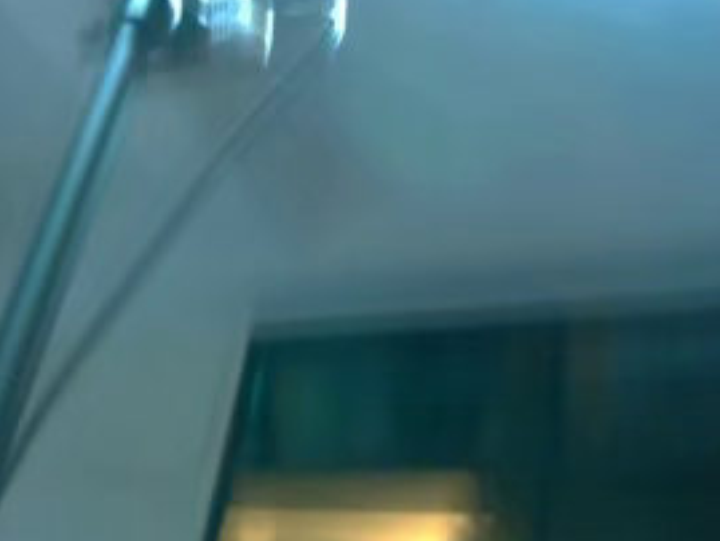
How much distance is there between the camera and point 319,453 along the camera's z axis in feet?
11.23

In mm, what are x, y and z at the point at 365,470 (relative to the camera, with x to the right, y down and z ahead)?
(20, 755, 3321)

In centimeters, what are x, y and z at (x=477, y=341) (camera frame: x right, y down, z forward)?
(44.3, 26.6, 329.5)

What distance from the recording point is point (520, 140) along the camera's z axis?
2334 millimetres

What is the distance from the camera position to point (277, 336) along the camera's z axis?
3.71 m

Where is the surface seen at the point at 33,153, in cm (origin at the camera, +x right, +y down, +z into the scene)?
(-97.0, -34.6, 256.2)

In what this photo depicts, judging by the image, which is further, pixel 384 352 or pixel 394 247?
pixel 384 352

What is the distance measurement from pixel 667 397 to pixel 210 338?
1880 millimetres

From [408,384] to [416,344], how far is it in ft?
0.52

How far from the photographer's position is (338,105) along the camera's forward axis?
232.3 cm

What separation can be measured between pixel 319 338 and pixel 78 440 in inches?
40.72

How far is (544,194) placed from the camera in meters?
2.50

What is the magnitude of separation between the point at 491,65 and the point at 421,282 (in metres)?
1.01

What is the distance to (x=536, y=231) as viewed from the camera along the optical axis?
104.86 inches

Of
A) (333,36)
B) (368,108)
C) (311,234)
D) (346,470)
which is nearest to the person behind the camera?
(333,36)

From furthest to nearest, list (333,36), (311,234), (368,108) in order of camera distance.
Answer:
(311,234) > (368,108) > (333,36)

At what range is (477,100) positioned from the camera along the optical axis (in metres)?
2.23

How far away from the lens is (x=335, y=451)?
3398 millimetres

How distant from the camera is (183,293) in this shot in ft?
10.50

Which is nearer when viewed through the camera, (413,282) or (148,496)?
(413,282)

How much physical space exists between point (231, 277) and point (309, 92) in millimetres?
974

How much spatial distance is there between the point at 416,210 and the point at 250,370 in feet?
4.51
